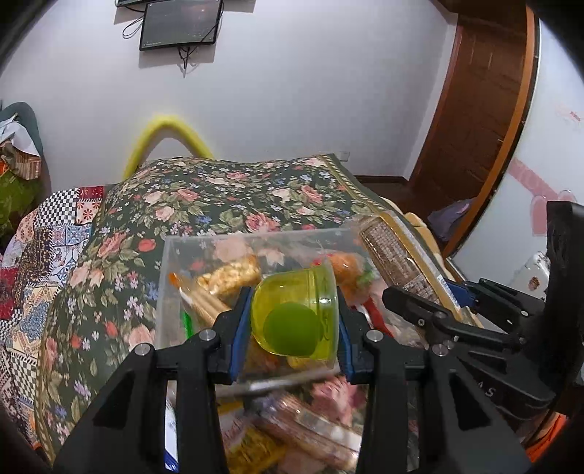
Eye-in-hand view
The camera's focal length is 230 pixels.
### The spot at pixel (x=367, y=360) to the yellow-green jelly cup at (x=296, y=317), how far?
Approximately 40 mm

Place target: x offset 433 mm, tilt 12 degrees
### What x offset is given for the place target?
433 mm

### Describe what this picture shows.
A black gripper holds a shiny yellow-green object above a box of assorted items on a floral-patterned cloth, with a white wall and a brown wooden door frame behind.

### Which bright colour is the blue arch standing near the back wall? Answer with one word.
Yellow

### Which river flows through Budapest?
The Danube

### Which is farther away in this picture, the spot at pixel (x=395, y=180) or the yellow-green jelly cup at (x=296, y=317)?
The spot at pixel (x=395, y=180)

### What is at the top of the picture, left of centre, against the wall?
It is a dark rectangular panel with cables hanging from it.

